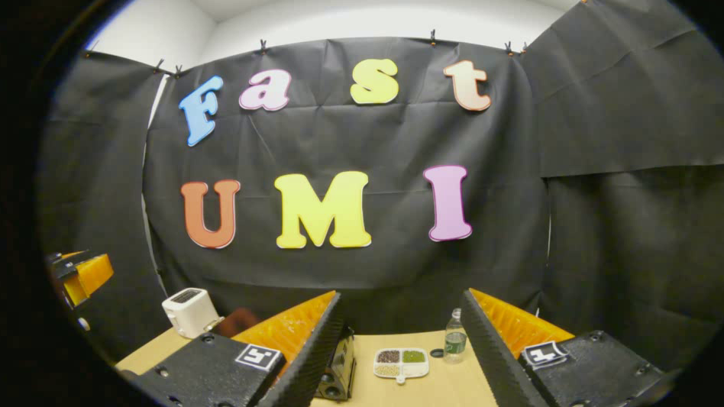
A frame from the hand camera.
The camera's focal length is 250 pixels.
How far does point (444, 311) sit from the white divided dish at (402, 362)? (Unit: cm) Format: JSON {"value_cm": 35.3}
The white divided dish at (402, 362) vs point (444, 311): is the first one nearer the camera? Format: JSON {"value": true}
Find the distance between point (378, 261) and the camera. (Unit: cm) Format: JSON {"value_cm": 87.4}
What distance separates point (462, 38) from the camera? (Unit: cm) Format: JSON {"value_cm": 93.3}
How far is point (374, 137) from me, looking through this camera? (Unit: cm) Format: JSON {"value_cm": 92.1}
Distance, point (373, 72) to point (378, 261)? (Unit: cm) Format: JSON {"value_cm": 88.8}
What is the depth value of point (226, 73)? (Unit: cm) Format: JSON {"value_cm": 91.9}
